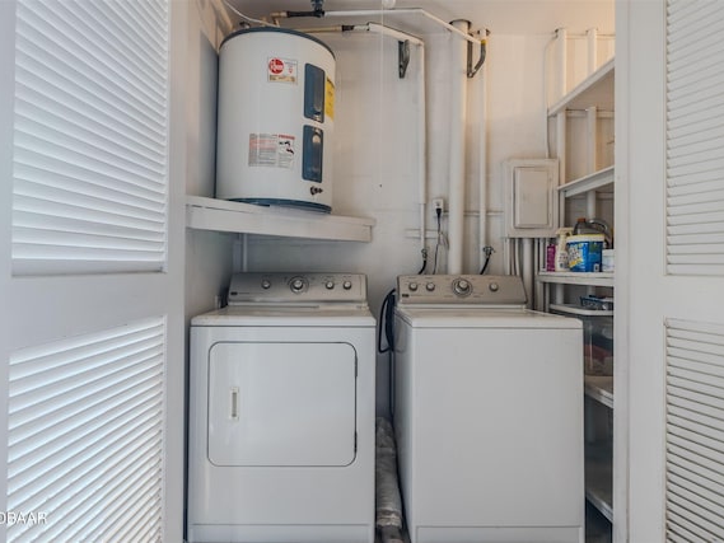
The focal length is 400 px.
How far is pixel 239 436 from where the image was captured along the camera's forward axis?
4.88 feet

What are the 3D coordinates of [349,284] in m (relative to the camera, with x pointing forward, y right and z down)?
(2.07, -0.07, 0.07)

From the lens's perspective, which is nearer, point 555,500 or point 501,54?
point 555,500

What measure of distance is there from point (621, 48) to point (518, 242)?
1.14 metres

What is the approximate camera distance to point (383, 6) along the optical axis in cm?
207

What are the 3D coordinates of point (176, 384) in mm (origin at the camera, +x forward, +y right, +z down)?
(1299, -613, 373)

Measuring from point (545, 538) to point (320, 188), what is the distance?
167 centimetres

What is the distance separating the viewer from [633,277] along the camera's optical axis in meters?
1.31

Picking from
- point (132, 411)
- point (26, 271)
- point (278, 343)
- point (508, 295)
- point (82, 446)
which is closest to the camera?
point (26, 271)

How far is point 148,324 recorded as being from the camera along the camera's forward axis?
114 centimetres

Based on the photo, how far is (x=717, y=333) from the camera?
1.06m

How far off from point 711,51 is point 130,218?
5.28 ft

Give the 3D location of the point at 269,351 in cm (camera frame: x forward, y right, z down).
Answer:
(150, -35, 30)

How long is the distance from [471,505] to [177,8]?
2.04m

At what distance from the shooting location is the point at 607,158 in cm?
230

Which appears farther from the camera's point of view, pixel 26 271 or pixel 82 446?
pixel 82 446

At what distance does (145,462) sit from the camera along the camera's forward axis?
3.73 feet

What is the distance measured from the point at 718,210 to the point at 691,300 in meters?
0.25

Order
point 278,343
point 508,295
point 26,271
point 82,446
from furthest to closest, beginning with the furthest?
point 508,295 → point 278,343 → point 82,446 → point 26,271

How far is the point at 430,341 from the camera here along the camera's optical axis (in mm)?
1536

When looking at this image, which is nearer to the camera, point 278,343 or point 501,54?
point 278,343

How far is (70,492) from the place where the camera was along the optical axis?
0.83 meters

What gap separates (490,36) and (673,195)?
5.47ft
